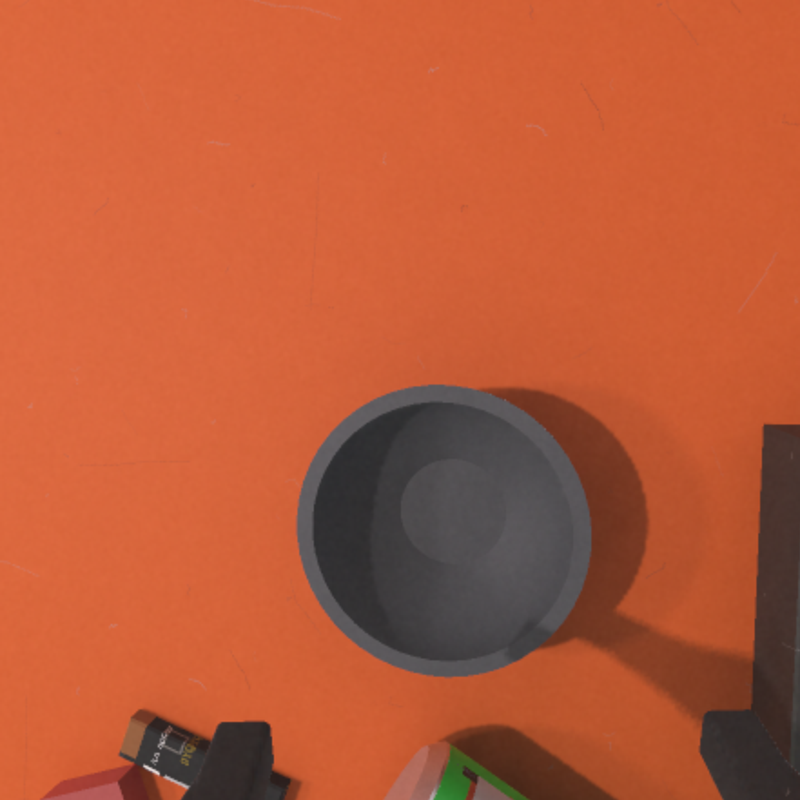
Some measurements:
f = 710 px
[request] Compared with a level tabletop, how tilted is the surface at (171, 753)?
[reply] 0 degrees
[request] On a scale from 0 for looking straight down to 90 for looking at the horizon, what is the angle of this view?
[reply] 13 degrees
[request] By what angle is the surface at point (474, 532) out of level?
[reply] 0 degrees
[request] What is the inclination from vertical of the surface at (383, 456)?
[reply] 48 degrees
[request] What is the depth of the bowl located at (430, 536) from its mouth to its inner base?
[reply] 1.0 inches
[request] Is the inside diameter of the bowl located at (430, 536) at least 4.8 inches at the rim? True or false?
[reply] False
